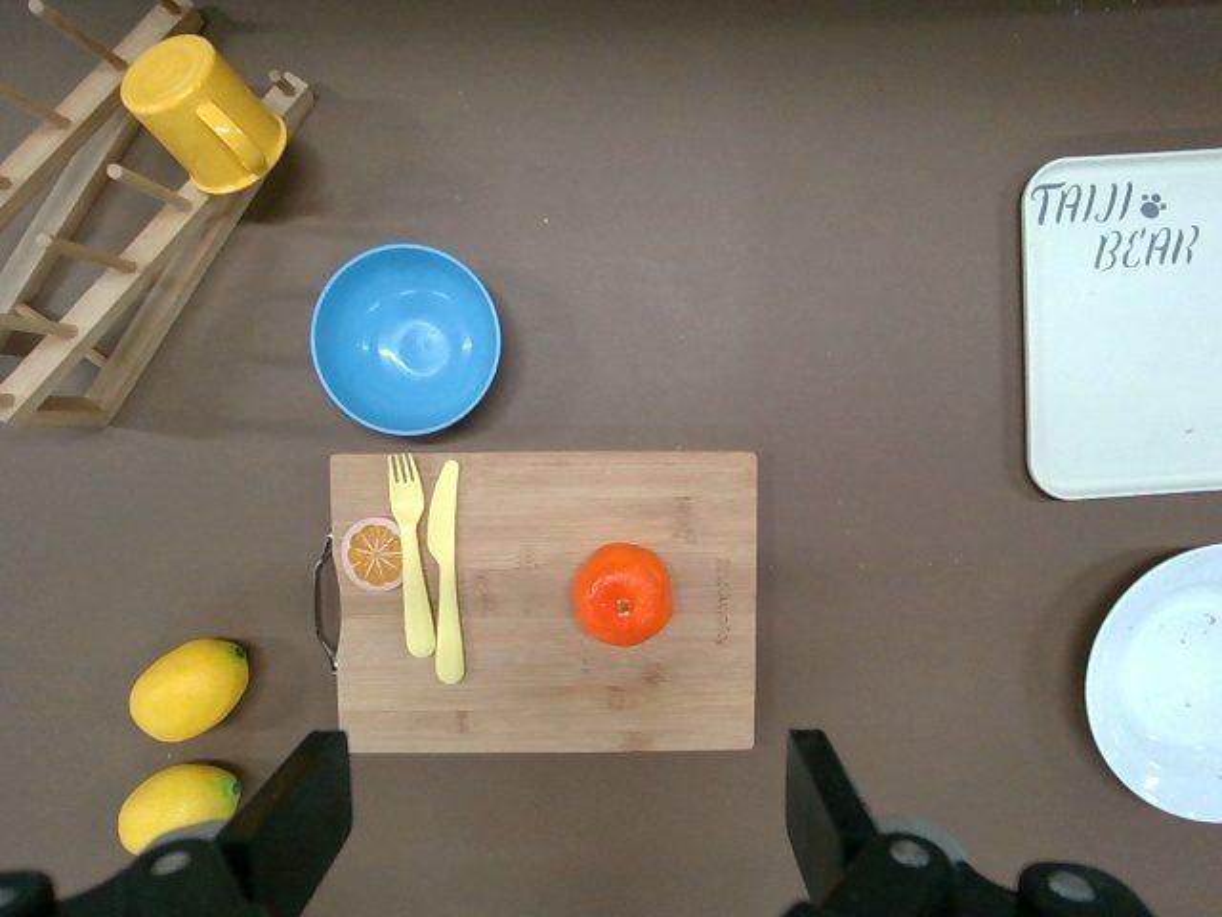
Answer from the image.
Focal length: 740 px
Query: Between the orange at pixel (621, 591) and the blue bowl at pixel (405, 333), which is tinier in actual size?
Result: The orange.
Query: In this wrist photo, which way must the plate at pixel (1156, 658) be shifted sideways to sit at the horizontal centre?
Result: Left.
Query: To get to the blue bowl at pixel (405, 333) in this view, which way must the plate at pixel (1156, 658) slide, left or right?
Result: Left.
Query: Toward which side of the frame must the orange at pixel (621, 591) be moved to get to the blue bowl at pixel (405, 333)? Say left or right.
Result: Left.
Query: Vertical direction only, in the image: which way is the cutting board at pixel (545, 688) from the blue bowl at pixel (405, 333), up or down?
Result: Down.
Query: what's the camera-frame offset from the orange at pixel (621, 591) to the cutting board at pixel (545, 688) (left/right, up/down, forward/back)?
Result: Left: 0.060 metres / down: 0.087 metres / forward: 0.060 metres.
Query: Take the blue bowl at pixel (405, 333) as the reference point: in the frame, is the plate at pixel (1156, 658) up or down from it?
Result: Down.
